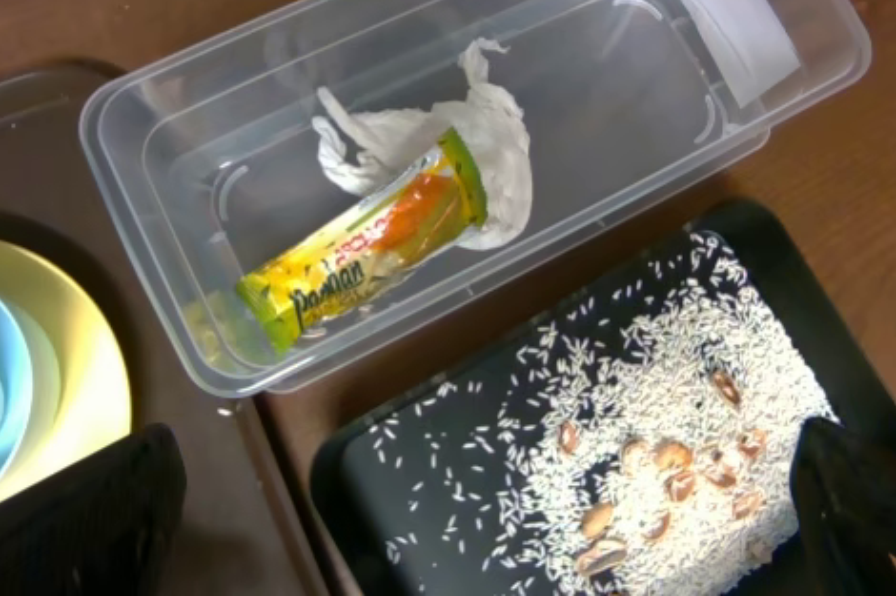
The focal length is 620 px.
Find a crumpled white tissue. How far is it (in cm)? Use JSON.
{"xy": [490, 138], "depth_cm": 31.1}
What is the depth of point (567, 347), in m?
0.339
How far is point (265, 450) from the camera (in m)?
0.313
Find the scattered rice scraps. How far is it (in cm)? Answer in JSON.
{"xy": [672, 385], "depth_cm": 34.0}
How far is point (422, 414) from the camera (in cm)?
32.6
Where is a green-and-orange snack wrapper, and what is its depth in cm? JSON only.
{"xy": [370, 244], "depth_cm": 30.7}
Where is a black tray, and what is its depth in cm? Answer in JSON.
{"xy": [370, 463], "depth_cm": 31.9}
